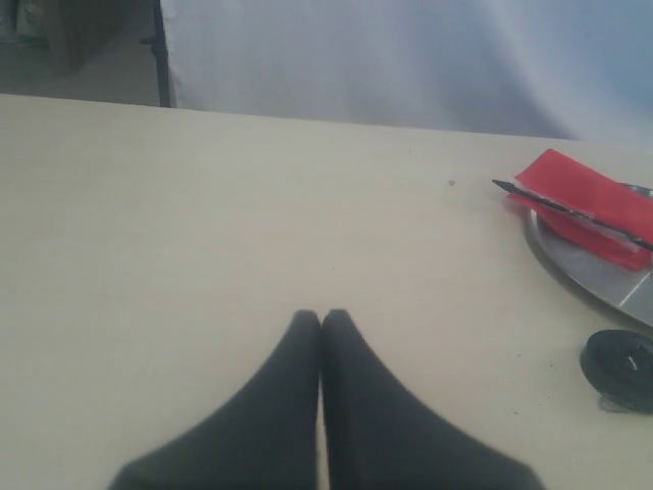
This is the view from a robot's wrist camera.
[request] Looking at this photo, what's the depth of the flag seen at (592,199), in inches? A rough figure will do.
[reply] Approximately 21 in.
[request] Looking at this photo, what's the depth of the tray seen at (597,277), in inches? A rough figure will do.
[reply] Approximately 18 in.
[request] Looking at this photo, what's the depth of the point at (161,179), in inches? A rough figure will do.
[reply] Approximately 20 in.
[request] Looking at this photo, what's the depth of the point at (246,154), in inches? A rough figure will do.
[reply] Approximately 23 in.
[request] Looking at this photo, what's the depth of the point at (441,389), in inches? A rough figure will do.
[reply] Approximately 13 in.
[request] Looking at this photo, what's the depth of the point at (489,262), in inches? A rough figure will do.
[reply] Approximately 18 in.
